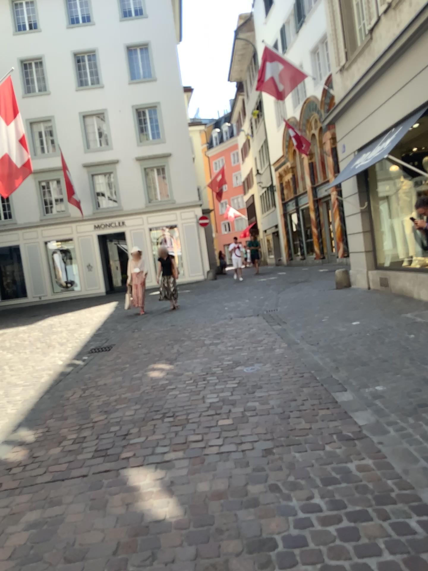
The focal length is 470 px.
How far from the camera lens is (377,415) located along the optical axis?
335 cm

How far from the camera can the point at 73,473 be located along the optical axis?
2982 millimetres

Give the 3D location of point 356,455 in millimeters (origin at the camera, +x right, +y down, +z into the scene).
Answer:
(829, 1000, 2766)

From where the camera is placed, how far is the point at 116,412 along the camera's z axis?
403 cm

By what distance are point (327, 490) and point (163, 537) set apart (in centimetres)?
85

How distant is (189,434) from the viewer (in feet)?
10.9

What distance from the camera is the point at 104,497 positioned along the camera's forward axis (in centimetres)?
258

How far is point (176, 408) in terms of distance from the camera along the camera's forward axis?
3.92 m

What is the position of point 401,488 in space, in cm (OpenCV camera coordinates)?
(93, 102, 237)

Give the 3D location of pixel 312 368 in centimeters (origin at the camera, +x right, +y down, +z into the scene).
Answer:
(98, 85, 476)

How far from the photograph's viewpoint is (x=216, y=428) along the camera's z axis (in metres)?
3.38

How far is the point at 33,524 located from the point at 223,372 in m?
2.67

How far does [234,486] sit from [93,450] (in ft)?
4.01

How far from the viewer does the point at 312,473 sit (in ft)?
8.52

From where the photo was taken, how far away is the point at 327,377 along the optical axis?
440cm
